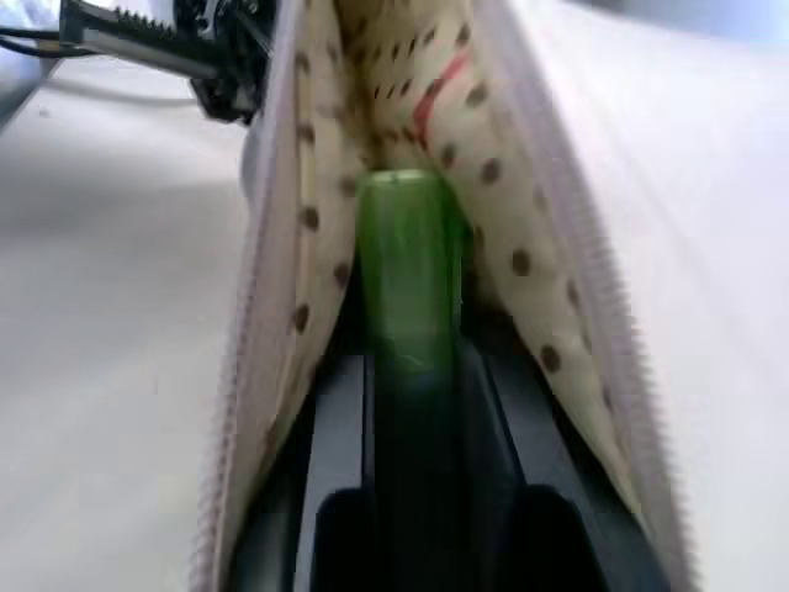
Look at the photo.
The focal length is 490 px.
Q1. I'd like the real length of the green marker, please.
(A) 3.1 centimeters
(B) 4.5 centimeters
A1. A

Q2. 3 centimeters wide hole, the green marker pass or not
(A) No
(B) Yes
A2. B

Q3. What distance separates the green marker from the camera?
(A) 11.5 centimeters
(B) 3.1 centimeters
(C) 7.5 centimeters
(D) 4.8 centimeters
A3. C

